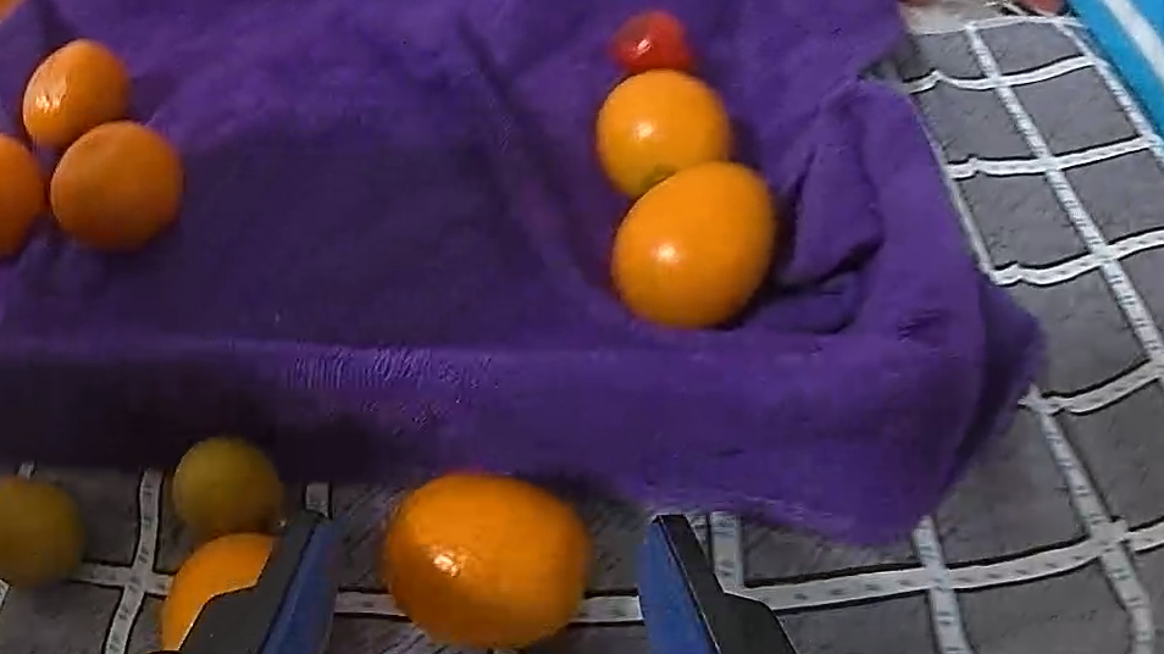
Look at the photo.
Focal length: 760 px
At a constant speed, which of the red tomato located at (652, 43) or the loose orange located at (487, 558) would the camera reach later if heading straight for it?
The red tomato.

Does the right side of the frame lie nearer to the purple cloth located at (375, 267) than the left side does?
No.

